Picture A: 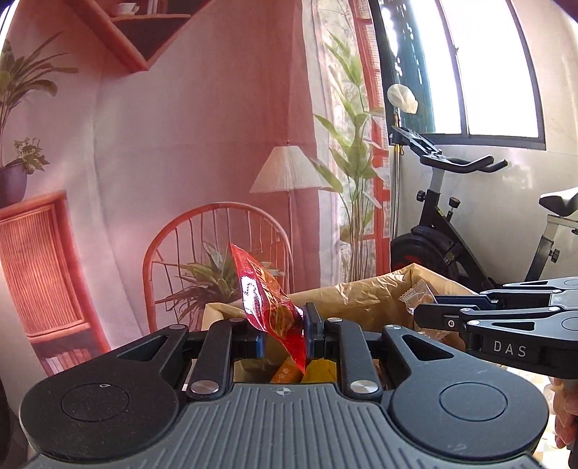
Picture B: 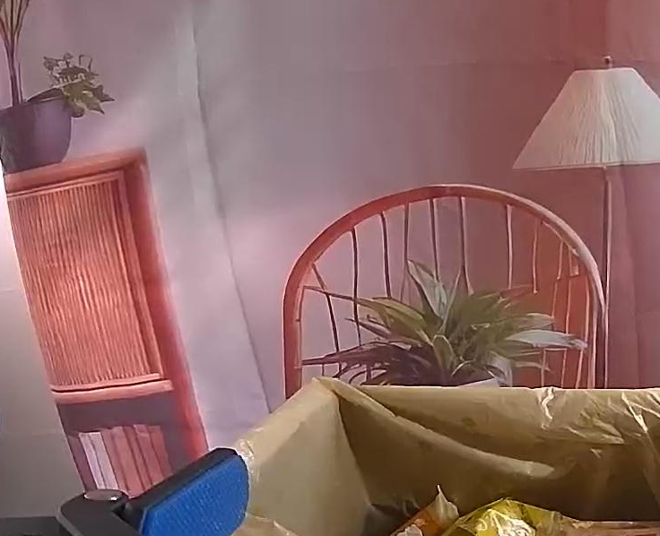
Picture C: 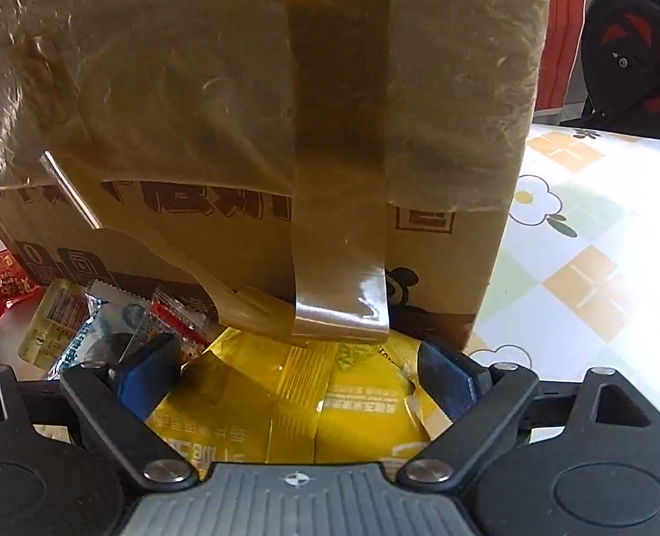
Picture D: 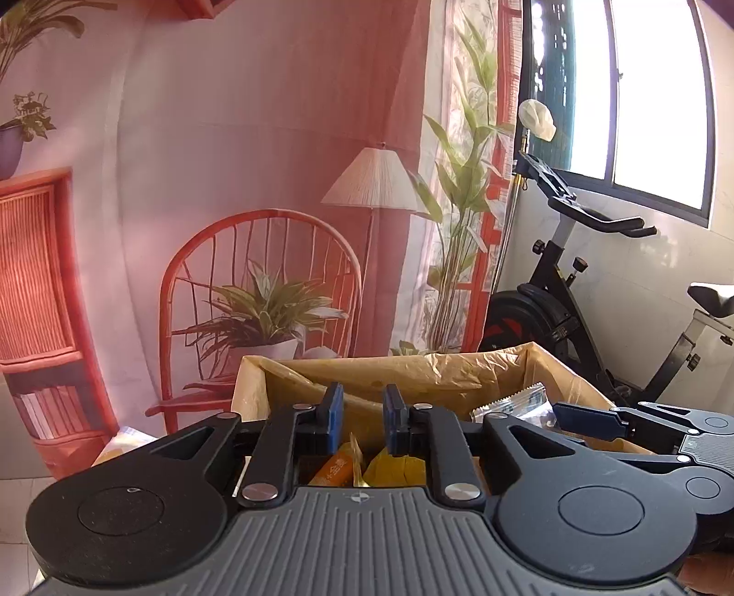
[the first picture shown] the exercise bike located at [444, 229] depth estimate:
1063 millimeters
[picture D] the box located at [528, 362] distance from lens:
338 millimeters
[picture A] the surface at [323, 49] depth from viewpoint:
689 millimeters
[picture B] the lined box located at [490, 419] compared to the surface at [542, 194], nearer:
the lined box located at [490, 419]
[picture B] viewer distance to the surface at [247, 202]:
735 millimeters
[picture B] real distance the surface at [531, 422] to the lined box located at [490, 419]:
27 millimeters
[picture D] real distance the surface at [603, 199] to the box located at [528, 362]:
1189 millimeters
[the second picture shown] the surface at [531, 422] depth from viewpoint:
408 millimeters
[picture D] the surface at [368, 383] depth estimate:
306 millimeters
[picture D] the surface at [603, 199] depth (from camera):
1070 millimeters
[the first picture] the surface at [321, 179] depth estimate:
773 millimeters
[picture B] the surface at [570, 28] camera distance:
669 millimeters
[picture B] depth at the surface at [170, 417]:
801 millimeters
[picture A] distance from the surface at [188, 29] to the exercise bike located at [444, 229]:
1208 millimeters
